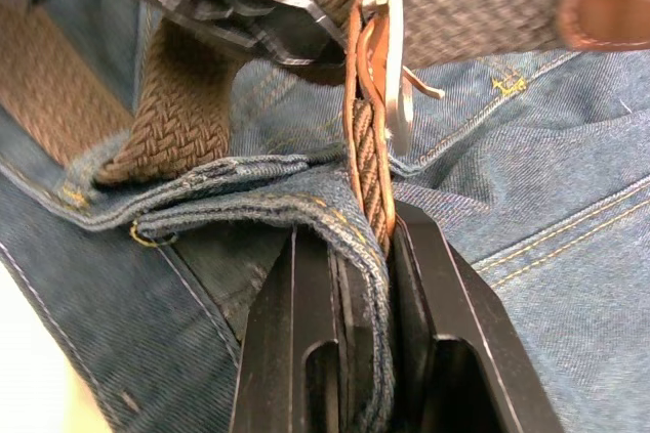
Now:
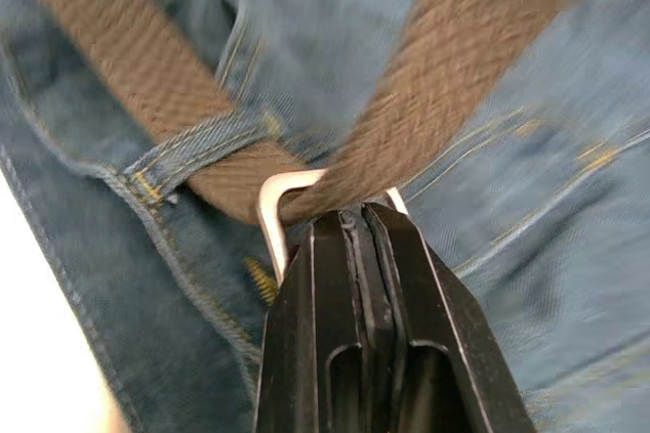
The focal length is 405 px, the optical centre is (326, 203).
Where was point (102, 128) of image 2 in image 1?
out of view
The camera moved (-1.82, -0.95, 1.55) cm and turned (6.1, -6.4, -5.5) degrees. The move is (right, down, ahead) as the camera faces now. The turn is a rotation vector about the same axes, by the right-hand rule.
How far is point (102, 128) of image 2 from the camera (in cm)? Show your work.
Same point in image 1: out of view, so can't triangulate
Depth by eye ≈ 13.4 cm
